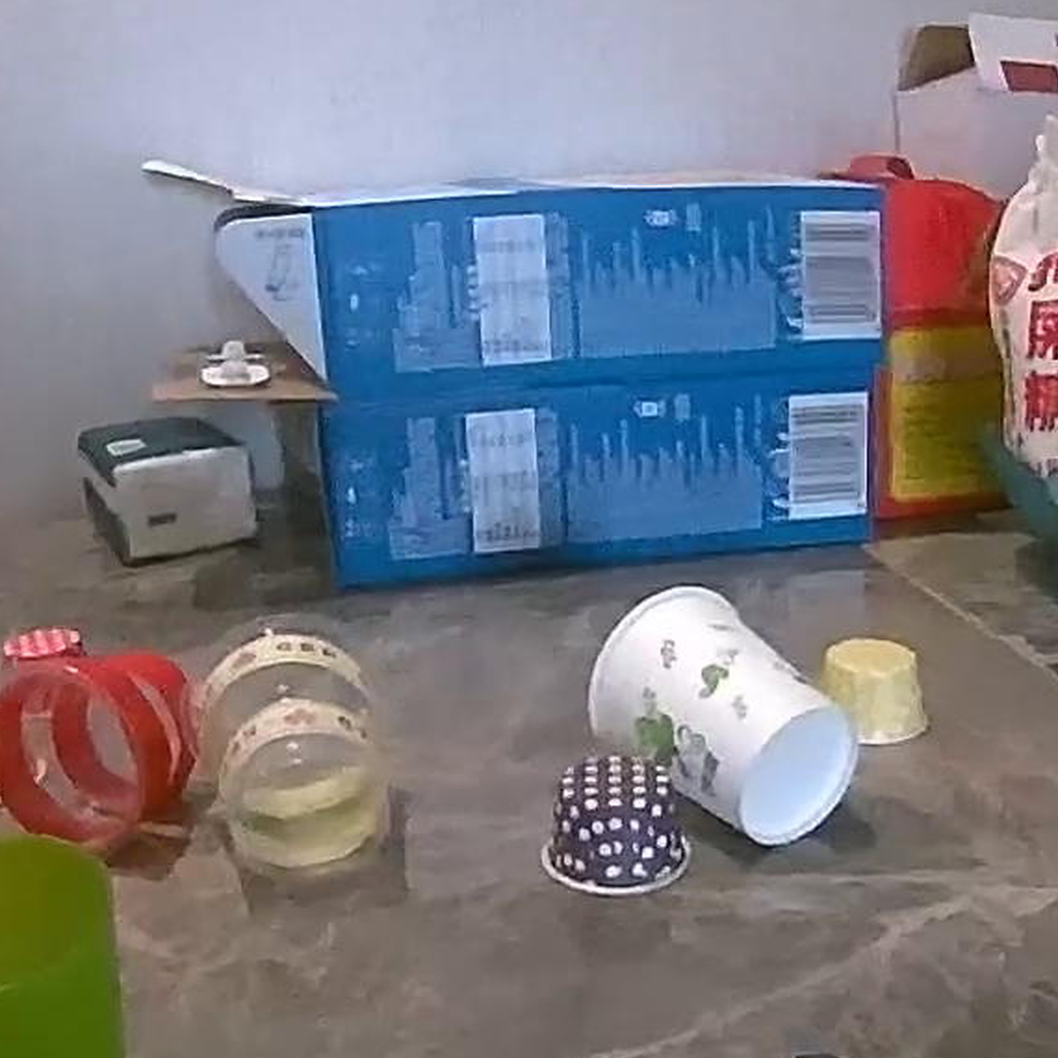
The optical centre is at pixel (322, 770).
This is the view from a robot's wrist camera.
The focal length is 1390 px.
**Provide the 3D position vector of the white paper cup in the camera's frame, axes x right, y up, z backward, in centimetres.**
(12.0, 1.3, -44.4)

